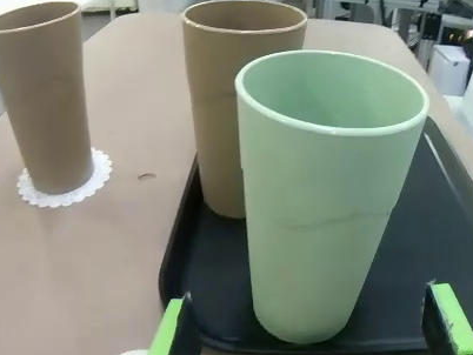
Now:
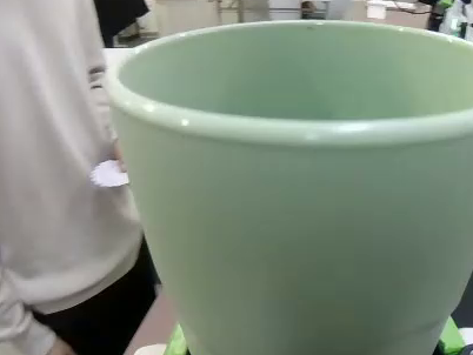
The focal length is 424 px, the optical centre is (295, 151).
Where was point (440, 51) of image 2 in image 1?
moved
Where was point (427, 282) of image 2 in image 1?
on the gripper
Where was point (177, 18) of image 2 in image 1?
out of view
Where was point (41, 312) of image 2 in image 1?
out of view
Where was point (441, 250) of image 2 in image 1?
on the gripper
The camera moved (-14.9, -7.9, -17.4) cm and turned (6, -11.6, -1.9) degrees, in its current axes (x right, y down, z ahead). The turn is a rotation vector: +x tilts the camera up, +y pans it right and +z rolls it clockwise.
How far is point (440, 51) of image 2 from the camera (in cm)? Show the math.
Match in image 1: it moved, so can't triangulate
Depth by eye ≈ 9.6 cm
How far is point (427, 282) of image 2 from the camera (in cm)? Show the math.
Match in image 1: it moves with the camera, so can't triangulate
Depth by eye ≈ 6.4 cm
